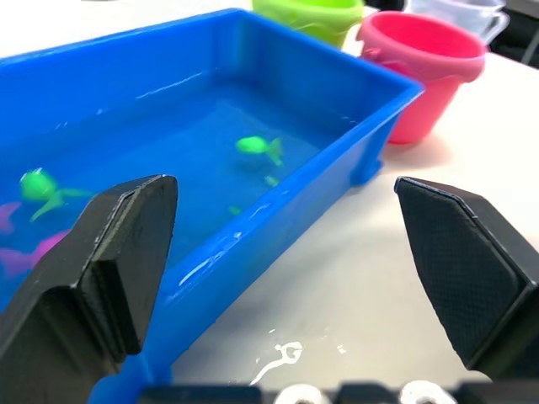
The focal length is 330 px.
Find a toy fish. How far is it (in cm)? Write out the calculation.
Position in the image: (255, 145)
Edges: (236, 148), (282, 152)
Span in the image = √((282 - 236)² + (152 - 148)²) = 46 px
Actual span ≈ 3.9 cm
Distance = focal length × actual span / span in the image = 330 × 3.9 / 46 = 28.0 cm
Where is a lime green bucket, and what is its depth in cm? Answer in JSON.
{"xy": [326, 20], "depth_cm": 30.4}
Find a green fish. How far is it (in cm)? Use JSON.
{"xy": [38, 185], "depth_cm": 20.4}
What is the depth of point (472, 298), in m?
0.066
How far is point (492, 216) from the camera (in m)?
0.068
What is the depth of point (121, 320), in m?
0.064
